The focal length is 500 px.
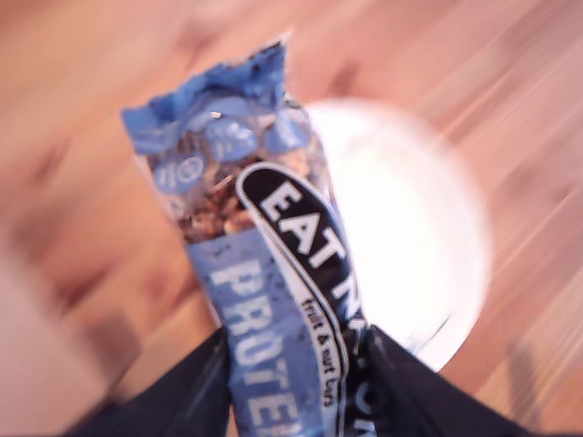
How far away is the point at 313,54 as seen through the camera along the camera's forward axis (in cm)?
41.6

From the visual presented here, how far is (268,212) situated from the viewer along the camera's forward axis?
0.115 metres

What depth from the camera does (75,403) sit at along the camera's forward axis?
312 millimetres

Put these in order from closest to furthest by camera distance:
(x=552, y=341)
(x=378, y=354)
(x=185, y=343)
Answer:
1. (x=378, y=354)
2. (x=185, y=343)
3. (x=552, y=341)

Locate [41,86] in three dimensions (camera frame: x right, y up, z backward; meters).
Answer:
(-0.183, 0.096, -0.367)

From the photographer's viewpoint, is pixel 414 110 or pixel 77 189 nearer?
pixel 77 189

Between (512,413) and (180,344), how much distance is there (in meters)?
0.241

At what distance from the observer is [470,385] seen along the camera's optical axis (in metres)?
0.360

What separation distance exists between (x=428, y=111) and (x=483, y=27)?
10.5 centimetres

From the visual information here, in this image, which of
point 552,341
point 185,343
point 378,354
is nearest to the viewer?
point 378,354

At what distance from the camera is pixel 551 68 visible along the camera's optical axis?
45.6 cm

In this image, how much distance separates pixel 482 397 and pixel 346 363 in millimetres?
286

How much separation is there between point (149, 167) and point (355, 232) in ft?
0.860

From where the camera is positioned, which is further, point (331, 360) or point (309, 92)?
point (309, 92)

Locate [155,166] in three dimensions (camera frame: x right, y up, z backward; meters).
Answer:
(-0.033, 0.012, -0.120)

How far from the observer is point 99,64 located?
38.0 cm

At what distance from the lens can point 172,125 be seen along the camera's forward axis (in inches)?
4.73

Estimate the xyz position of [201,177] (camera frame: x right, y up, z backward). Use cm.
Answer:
(-2.1, 1.0, -11.7)

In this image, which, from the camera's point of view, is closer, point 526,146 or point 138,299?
point 138,299

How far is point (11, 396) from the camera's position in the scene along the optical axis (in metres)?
0.306

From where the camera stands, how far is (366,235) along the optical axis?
369mm

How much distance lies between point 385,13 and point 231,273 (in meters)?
0.388

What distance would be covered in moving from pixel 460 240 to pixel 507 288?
0.055m
